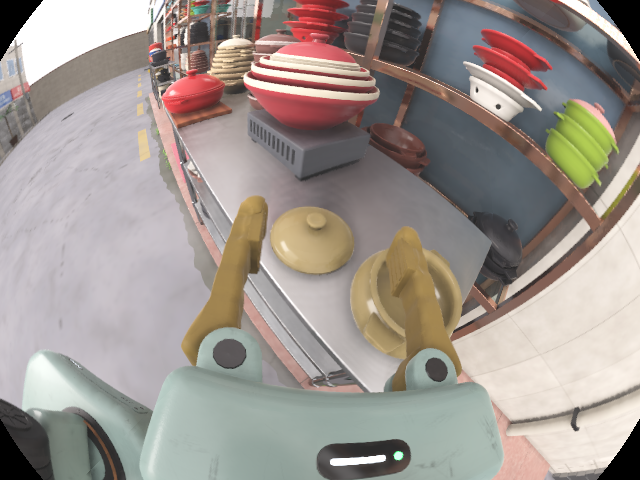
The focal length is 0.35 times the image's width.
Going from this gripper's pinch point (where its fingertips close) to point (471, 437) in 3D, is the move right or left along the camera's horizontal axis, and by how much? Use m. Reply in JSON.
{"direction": "right", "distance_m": 0.029}

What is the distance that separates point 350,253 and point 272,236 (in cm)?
13.3

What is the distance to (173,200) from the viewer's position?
1.550 meters

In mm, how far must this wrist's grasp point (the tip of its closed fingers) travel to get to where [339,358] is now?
213

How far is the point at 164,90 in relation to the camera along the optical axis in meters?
2.448

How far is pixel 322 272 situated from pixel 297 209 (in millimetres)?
128

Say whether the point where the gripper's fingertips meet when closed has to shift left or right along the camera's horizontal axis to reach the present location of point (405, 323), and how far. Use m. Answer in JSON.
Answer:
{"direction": "right", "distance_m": 0.033}

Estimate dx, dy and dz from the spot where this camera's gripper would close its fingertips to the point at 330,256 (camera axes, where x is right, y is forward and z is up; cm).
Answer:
(0.9, 20.5, -3.1)

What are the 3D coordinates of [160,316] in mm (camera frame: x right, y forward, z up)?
(-930, 999, -446)

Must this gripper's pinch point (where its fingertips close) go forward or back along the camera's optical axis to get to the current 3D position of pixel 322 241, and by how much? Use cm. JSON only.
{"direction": "forward", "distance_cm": 20.8}

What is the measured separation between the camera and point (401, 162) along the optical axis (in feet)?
2.364

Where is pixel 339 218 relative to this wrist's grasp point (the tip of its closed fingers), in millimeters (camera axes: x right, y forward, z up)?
(29, 264, 34)

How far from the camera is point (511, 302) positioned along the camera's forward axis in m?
0.483

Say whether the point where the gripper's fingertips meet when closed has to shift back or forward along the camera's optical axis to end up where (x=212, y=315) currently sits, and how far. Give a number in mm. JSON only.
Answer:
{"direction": "back", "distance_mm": 74}

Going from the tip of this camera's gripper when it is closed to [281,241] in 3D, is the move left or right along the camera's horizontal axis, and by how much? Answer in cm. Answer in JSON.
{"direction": "left", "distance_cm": 6.8}

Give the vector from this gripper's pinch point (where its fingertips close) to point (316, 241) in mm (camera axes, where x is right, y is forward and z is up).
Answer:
(-12, 206, -7)

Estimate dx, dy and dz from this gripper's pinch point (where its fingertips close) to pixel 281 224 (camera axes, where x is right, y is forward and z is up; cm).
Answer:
(-7.2, 23.0, 2.1)

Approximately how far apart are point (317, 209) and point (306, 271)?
0.121 m

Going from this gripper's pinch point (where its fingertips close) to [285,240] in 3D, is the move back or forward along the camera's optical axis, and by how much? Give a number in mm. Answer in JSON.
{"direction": "forward", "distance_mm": 209}

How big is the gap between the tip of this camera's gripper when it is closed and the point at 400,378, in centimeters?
9.3
